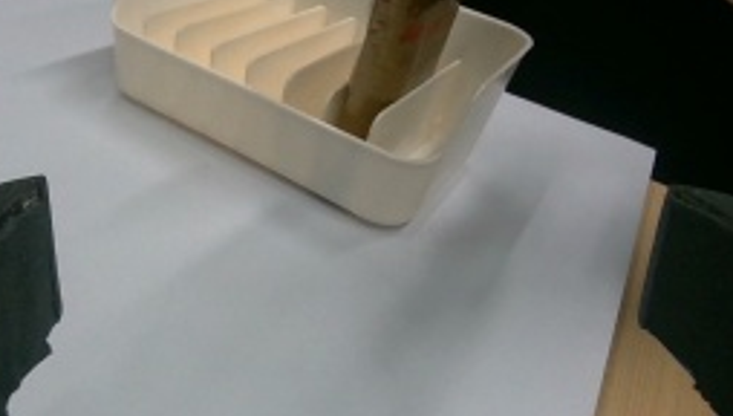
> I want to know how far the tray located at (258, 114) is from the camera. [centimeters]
33.3cm.
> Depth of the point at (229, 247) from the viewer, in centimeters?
30.1cm.
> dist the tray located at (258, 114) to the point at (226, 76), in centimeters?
2.7cm.
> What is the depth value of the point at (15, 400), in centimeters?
20.5cm.
